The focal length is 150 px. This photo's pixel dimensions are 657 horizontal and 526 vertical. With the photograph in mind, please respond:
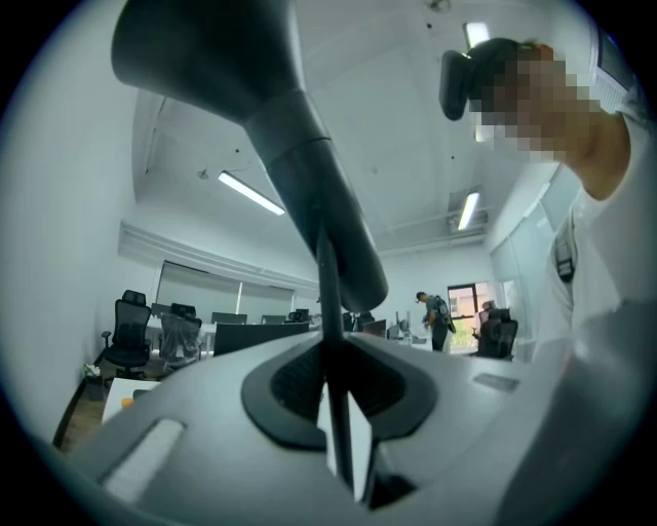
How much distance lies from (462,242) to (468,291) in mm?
1349

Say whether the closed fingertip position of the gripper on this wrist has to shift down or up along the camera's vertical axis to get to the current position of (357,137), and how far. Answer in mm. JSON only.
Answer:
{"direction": "up", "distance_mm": 1912}

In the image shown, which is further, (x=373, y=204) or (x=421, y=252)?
(x=421, y=252)

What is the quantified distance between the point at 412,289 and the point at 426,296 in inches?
30.05

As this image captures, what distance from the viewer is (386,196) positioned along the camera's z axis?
3.15 m

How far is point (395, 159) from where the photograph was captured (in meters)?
2.29

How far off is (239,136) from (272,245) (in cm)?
287.8

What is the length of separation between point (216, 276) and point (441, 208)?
5.66m

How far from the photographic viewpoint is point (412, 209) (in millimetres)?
3485

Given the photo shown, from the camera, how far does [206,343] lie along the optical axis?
203.5 cm

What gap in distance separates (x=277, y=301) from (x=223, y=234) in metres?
2.40

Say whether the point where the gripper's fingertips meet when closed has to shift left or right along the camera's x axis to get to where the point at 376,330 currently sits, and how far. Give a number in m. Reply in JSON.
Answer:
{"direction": "right", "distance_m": 0.398}

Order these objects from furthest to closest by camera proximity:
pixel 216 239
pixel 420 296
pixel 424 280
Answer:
pixel 424 280 > pixel 420 296 > pixel 216 239

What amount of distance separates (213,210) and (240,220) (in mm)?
723

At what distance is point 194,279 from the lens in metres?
2.61

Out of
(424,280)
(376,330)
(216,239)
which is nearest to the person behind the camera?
(376,330)

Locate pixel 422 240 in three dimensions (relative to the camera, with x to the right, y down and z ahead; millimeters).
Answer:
(2682, -561, 4106)

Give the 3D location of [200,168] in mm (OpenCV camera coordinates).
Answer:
(-2385, -1681, 2107)

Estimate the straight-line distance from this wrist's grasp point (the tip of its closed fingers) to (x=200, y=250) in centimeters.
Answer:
311.8

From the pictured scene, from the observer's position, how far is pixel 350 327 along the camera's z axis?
3.61 m

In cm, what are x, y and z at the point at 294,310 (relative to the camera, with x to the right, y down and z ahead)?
(-118.4, 166.3, 486.3)

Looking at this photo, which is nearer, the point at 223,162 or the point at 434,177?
the point at 223,162

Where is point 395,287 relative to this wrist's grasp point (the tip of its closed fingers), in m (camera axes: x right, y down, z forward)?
(1.922, 0.745, 4.219)

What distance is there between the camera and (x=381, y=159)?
2310 millimetres

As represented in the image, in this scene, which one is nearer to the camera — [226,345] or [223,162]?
[226,345]

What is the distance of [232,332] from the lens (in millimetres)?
566

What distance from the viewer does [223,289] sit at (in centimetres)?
313.0
